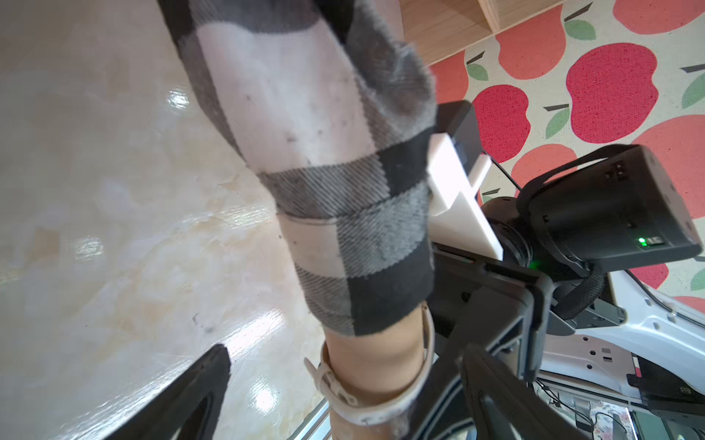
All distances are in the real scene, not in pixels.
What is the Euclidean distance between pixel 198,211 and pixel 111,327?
0.11 meters
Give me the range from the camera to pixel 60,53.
0.18 meters
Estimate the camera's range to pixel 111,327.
0.19 meters
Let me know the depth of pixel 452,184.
0.10 meters
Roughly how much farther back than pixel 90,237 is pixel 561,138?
0.41 meters
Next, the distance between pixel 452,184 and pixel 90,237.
0.25 meters
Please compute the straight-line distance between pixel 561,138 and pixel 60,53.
0.83 meters
